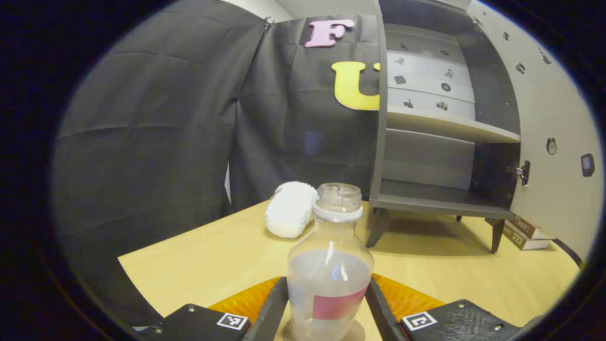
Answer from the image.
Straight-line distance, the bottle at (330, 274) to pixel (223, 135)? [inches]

41.0 in

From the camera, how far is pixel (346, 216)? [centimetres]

10.2 cm

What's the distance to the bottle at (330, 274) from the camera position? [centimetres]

9.1 cm

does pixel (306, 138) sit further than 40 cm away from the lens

Yes

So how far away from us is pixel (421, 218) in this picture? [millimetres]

543 mm

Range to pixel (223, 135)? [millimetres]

972 mm

